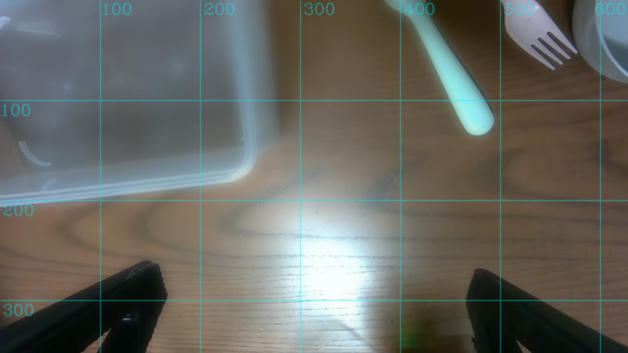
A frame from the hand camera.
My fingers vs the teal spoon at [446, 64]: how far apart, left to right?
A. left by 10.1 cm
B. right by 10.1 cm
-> B.
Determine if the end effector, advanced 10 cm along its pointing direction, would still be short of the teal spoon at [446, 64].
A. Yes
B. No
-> A.
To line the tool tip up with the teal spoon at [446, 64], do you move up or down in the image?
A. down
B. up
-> B.
